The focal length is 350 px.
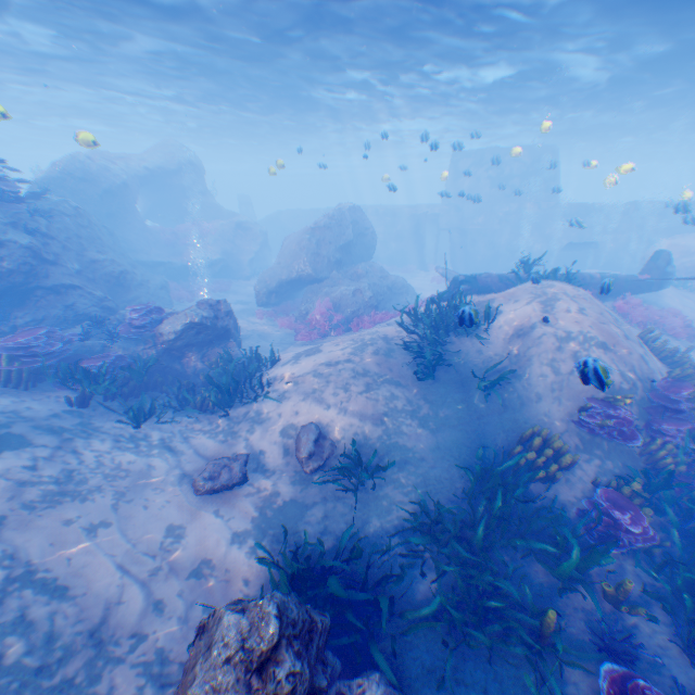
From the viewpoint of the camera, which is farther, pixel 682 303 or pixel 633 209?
pixel 633 209

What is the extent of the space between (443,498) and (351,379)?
3679 millimetres

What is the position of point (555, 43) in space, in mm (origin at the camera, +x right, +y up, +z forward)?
(9248, 13497, 15453)

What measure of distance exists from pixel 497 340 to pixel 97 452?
10128 mm

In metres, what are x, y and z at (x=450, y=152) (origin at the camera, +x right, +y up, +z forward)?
(14.12, 26.82, 47.81)

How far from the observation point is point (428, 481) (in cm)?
754

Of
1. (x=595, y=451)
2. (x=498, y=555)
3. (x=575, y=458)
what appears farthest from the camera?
(x=595, y=451)

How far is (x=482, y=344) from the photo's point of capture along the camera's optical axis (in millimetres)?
9844

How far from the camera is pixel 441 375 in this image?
982 cm

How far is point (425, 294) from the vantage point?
25.0m

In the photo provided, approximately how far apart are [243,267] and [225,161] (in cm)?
4888

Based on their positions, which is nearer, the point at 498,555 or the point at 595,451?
the point at 498,555

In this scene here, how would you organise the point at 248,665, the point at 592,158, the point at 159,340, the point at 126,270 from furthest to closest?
the point at 592,158
the point at 126,270
the point at 159,340
the point at 248,665

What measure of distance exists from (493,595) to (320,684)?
3.16 meters

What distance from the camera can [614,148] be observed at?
41.5 meters

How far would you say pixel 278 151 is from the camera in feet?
166

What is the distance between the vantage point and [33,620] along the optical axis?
4.54 meters

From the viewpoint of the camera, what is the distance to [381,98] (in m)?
24.0

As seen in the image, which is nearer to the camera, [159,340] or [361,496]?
[361,496]

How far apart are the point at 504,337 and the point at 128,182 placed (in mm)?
24030

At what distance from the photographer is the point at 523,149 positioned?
3131cm

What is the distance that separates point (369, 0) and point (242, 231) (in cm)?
1877

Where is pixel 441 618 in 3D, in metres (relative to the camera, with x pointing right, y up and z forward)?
(1.48, -4.25, 5.46)
